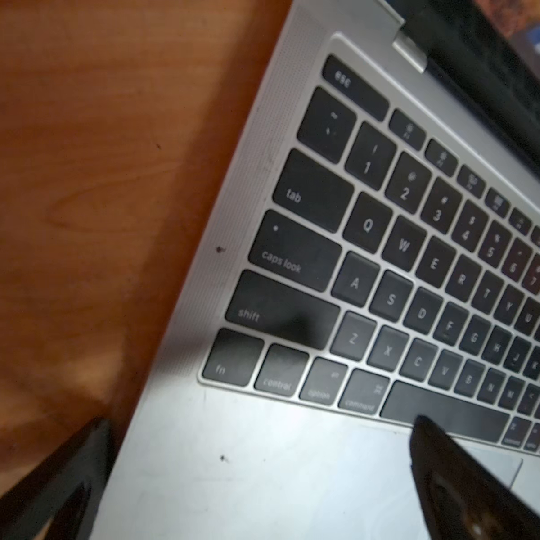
Operator: How far left or right, up or down, and forward or back must the fingertips move to reach the trackpad? In centimetres, please. Leave out the unit. Positive means left and up and forward.
Robot: (-5.1, -6.6, 1.4)
Operator: How far is the laptop from the end of the gripper fingers? In centimetres, please. Leave out the unit.
Robot: 9.2
